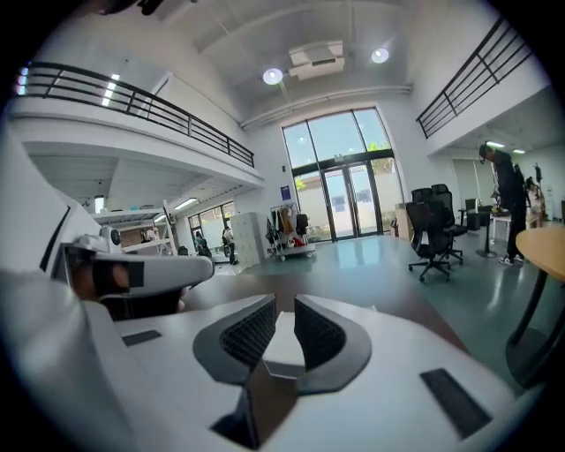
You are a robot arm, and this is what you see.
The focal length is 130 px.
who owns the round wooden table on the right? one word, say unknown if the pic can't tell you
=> Unknown
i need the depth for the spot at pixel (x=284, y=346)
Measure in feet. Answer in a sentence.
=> The camera sees the spot at pixel (x=284, y=346) at a depth of 0.8 ft.
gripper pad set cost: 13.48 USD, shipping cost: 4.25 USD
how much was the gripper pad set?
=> 13.48 USD
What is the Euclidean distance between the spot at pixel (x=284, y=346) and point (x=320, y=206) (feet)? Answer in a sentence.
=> The straight-line distance between the spot at pixel (x=284, y=346) and point (x=320, y=206) is 14.4 ft.
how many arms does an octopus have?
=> Eight arms
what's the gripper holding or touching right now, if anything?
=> Looks like a small white object between the jaws
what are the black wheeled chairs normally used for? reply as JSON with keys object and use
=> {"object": "office chair", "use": "sitting at a desk or table"}
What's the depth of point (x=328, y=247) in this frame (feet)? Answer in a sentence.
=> Point (x=328, y=247) appears at a camera distance of 12.6 ft.
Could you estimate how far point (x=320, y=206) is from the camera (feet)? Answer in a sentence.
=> The camera sees point (x=320, y=206) at a depth of 14.2 ft.
